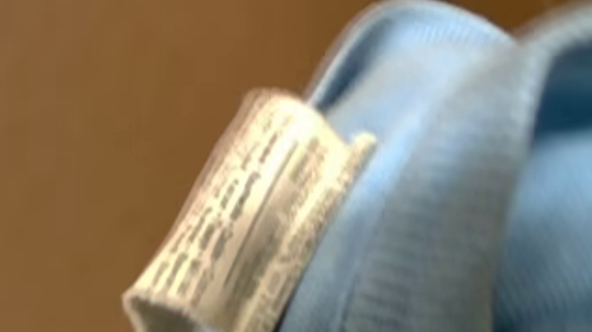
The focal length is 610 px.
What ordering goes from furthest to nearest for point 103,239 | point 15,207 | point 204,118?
point 204,118 → point 103,239 → point 15,207

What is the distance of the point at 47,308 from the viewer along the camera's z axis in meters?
0.34

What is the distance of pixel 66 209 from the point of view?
0.34 m

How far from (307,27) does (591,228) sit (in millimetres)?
364

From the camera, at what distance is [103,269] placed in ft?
1.20

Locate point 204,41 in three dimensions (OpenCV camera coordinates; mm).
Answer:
(-58, -78, 382)

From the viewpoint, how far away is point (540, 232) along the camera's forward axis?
0.280 feet

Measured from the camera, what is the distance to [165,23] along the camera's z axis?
0.36m

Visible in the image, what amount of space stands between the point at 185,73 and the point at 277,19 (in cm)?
7.9

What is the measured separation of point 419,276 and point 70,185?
305 millimetres

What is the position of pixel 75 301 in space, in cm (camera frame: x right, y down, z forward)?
(-12.9, 7.9, 35.6)

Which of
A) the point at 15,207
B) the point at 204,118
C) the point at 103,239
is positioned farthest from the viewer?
the point at 204,118

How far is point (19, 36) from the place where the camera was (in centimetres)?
31.1

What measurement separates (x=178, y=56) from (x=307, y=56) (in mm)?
104

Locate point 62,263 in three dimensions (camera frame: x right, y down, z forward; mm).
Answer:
(-133, 56, 347)

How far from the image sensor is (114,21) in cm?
34.2

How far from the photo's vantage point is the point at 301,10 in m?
0.42

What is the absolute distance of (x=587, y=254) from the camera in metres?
0.09

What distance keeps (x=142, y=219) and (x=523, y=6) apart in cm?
28.5

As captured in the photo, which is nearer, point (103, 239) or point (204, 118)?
point (103, 239)

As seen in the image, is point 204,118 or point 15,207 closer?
point 15,207

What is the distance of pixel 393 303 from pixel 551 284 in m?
0.03
